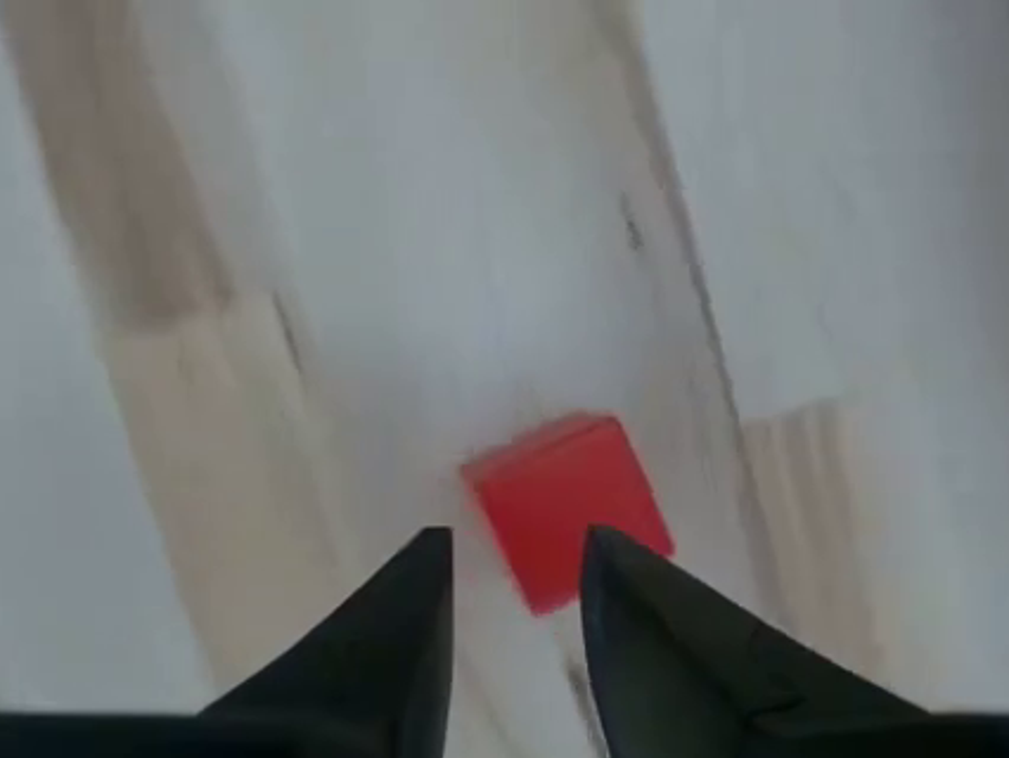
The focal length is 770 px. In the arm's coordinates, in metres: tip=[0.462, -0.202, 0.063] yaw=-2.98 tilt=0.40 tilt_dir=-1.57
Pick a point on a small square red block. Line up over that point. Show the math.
Small square red block: at (567, 508)
Going straight down, the gripper lands at: (467, 522)
Offset right in the image ≈ 0.016 m
Offset up in the image ≈ 0.004 m
Image right, in the arm's axes = (cos(yaw), sin(yaw)) = (cos(-2.98), sin(-2.98)) = (-0.987, -0.161)
Image up, in the arm's axes = (-sin(yaw), cos(yaw)) = (0.161, -0.987)
Move = offset right × image right + offset up × image up = 0.016 × (-0.987, -0.161) + 0.004 × (0.161, -0.987) = (-0.015, -0.007) m
New position = tip + move = (0.462, -0.202) + (-0.015, -0.007) = (0.447, -0.209) m
Length of the move = √((-0.015)² + (-0.007)²) = 0.017 m
Lined up before the move (within 0.02 m)? 0.017 < 0.02, so yes
